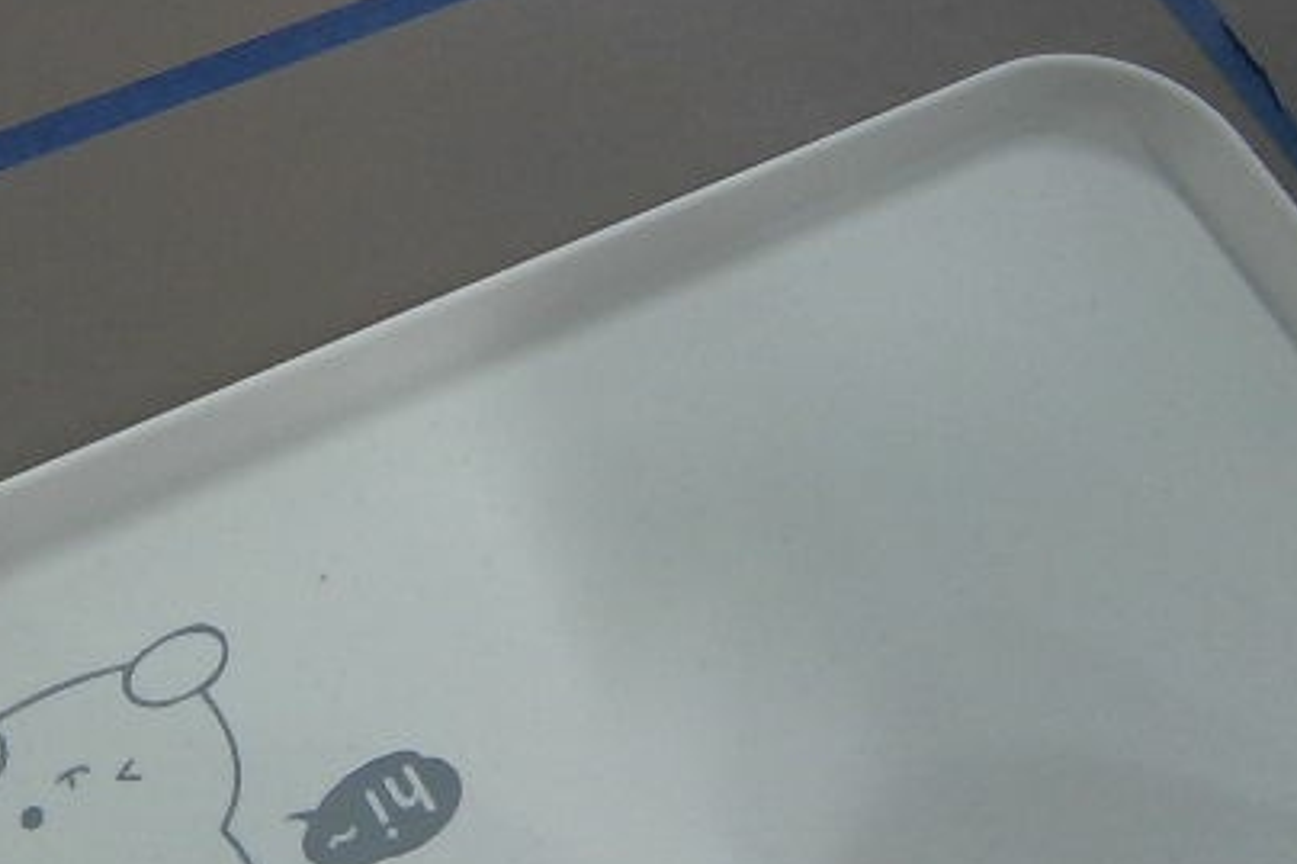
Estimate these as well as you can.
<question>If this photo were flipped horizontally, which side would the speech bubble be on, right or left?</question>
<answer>right</answer>
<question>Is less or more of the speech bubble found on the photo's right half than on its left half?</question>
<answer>less</answer>
